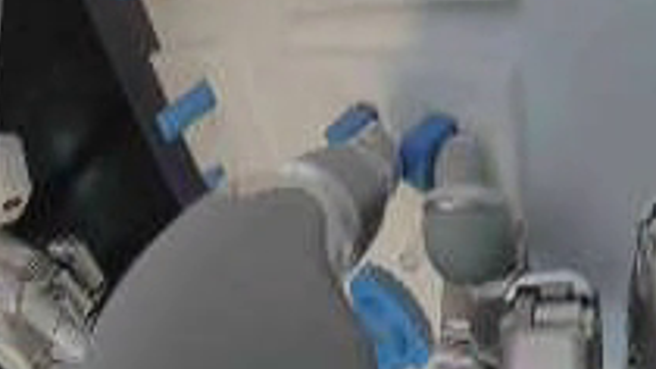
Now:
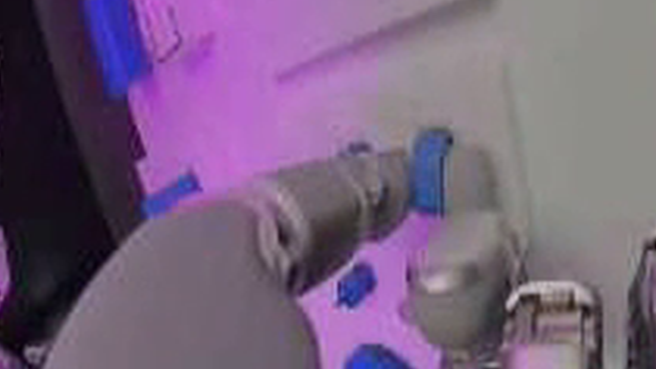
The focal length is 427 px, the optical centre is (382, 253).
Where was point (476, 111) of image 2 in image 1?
[485, 103]
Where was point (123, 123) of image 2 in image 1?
[135, 17]
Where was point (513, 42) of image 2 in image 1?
[530, 51]
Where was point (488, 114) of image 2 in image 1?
[498, 114]
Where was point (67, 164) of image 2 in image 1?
[81, 37]
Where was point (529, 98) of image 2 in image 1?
[540, 109]
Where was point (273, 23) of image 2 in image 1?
out of view
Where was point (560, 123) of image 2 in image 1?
[569, 142]
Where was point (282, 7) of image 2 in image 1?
out of view
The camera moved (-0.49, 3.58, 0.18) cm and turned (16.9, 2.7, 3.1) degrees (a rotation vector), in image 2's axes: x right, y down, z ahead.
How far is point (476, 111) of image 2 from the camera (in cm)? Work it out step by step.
In image 1: (485, 103)
Lens distortion: too large to triangulate
Depth ≈ 12.6 cm
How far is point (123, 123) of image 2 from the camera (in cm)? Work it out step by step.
In image 1: (135, 17)
Lens distortion: too large to triangulate
Depth ≈ 34.8 cm
